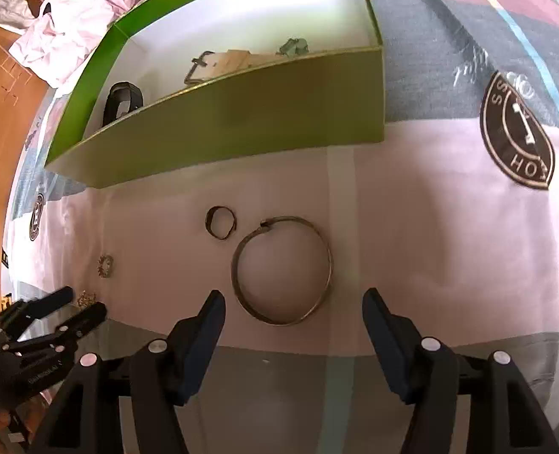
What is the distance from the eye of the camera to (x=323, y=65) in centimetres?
8.3

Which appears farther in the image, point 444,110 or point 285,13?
point 285,13

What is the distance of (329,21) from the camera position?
16.8 centimetres

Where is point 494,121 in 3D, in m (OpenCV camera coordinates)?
(0.125, -0.063, 0.105)

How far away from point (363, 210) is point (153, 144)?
0.132m

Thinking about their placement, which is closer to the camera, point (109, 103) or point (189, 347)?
point (189, 347)

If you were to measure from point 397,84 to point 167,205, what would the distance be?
181 millimetres

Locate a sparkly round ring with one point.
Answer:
(105, 267)

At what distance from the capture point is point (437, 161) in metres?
0.123

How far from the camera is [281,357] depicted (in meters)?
0.133

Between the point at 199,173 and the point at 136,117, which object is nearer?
the point at 136,117

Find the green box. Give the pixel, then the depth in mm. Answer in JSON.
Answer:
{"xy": [237, 121], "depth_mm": 124}

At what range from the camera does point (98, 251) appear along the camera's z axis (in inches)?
8.10

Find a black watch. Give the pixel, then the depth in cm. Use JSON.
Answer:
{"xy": [122, 99], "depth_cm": 22.9}

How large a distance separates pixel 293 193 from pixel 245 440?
0.533ft

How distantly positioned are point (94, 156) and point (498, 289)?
0.882ft

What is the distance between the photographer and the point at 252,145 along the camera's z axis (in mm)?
150

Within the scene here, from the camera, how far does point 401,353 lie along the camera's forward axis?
69 mm

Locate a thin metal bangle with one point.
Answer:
[264, 222]

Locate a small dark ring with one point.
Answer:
[208, 222]

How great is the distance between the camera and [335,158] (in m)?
0.144

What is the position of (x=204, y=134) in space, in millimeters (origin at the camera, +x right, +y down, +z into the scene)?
(-42, -52, 136)
